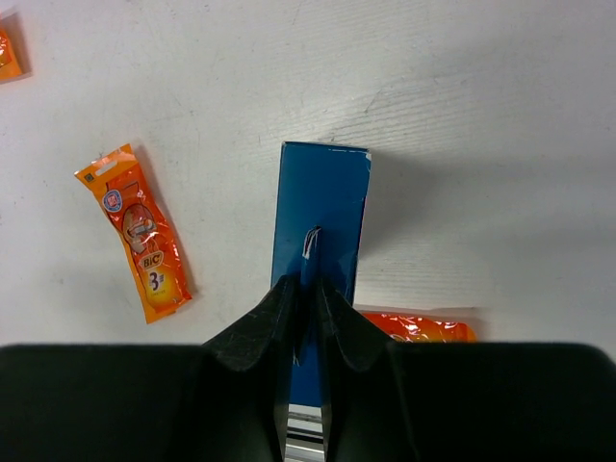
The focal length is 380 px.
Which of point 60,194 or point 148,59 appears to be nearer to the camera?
point 148,59

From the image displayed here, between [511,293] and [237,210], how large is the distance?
0.824 feet

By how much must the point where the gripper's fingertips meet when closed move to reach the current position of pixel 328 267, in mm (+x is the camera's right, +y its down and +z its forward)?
(12, -4, 2)

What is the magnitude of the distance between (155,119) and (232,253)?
160mm

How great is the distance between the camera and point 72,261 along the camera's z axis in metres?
0.480

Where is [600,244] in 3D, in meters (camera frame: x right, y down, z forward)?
(0.209, 0.011, 0.266)

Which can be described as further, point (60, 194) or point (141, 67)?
point (60, 194)

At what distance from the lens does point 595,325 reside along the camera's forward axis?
0.906 ft

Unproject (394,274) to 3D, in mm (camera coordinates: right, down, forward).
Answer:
(76, 39, 326)

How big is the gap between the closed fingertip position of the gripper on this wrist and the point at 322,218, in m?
0.025

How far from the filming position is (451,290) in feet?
1.018

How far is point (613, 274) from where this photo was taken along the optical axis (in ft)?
0.873

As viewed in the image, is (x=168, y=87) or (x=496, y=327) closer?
(x=496, y=327)

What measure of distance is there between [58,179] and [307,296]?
44.9 cm

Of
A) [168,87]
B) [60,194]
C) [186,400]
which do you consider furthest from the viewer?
[60,194]

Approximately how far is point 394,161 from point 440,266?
94mm

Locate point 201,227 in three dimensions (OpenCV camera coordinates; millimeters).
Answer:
(-108, -2, 394)

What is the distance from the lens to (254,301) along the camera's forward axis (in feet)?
1.266

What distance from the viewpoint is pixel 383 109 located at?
304mm

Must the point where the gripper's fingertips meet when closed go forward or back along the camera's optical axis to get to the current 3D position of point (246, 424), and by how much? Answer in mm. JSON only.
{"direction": "back", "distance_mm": 91}

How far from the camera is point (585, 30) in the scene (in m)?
0.247

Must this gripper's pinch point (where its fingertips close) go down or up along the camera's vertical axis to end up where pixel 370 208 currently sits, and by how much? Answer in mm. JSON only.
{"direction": "up", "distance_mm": 37}

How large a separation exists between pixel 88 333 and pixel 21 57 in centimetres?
34.9

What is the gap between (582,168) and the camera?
261 millimetres

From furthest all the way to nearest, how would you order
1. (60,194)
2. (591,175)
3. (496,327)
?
(60,194) > (496,327) > (591,175)

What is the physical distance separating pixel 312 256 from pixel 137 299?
0.374 meters

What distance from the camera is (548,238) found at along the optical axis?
0.277 meters
